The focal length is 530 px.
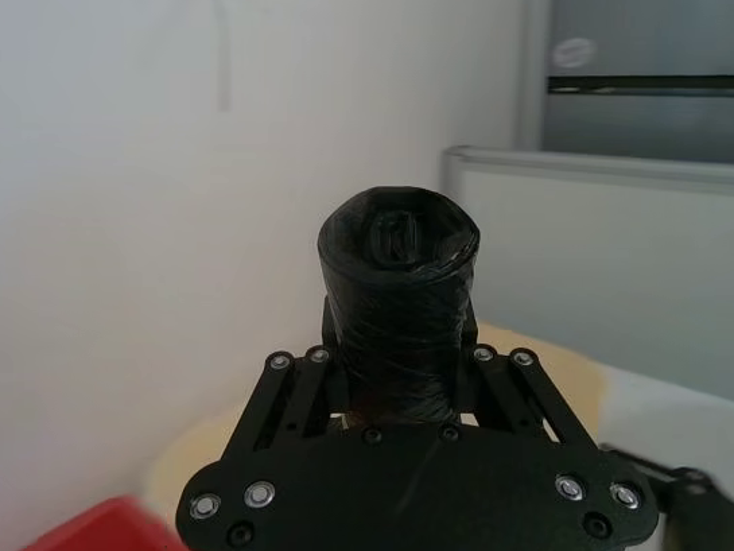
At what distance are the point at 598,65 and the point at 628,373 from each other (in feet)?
1.903

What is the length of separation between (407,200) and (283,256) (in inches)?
17.36

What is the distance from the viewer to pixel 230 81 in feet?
1.561

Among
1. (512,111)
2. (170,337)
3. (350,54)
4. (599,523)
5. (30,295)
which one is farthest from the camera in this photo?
(512,111)

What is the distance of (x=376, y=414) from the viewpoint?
16.4 centimetres

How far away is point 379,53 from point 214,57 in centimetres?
24.8

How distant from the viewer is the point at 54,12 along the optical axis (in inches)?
13.65

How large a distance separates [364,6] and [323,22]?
0.075 meters

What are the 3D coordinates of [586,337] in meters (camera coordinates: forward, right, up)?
(0.799, 0.335, -0.094)

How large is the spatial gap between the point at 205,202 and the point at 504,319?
54.5 centimetres

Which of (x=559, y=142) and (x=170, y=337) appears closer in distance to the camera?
(x=170, y=337)

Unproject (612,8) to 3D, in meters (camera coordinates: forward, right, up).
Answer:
(0.926, 0.441, 0.480)

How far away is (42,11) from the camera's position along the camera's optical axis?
341 mm

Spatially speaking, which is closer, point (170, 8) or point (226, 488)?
point (226, 488)

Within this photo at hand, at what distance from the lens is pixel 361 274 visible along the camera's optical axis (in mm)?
144

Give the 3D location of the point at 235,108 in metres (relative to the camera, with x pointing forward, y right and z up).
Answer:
(0.487, -0.121, 0.154)

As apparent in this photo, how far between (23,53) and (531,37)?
87.1 centimetres

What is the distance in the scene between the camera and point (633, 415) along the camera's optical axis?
64.7 cm

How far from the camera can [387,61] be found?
0.653 meters

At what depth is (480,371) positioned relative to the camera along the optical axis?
0.521 feet

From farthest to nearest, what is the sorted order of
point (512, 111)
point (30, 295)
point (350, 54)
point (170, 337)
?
point (512, 111)
point (350, 54)
point (170, 337)
point (30, 295)

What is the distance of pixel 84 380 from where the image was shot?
1.355ft

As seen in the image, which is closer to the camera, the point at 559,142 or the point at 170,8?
the point at 170,8
